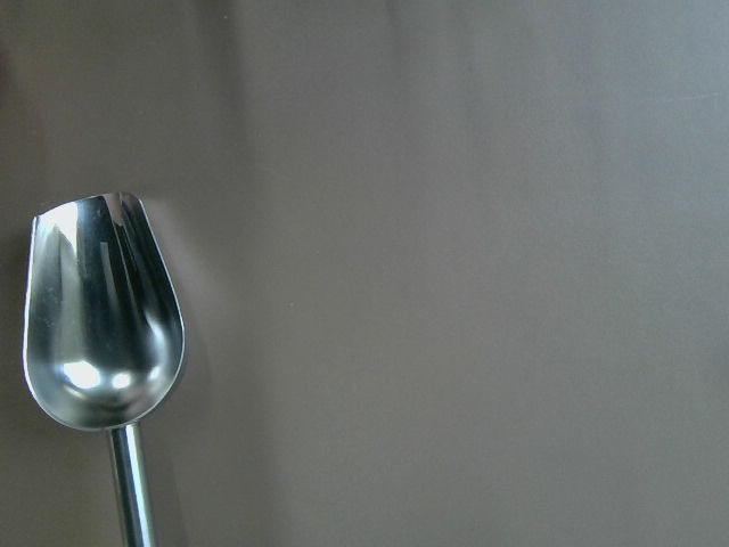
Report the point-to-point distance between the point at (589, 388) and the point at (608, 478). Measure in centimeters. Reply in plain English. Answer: The distance is about 6.5 cm.
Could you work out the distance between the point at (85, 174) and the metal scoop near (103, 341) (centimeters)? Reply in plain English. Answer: 11.2 cm or so.
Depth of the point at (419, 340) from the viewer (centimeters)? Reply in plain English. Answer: The point at (419, 340) sits about 35.9 cm away.
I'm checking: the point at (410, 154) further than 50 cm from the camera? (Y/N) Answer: N
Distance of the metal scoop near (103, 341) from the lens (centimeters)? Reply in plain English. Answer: The metal scoop near (103, 341) sits about 32.7 cm away.
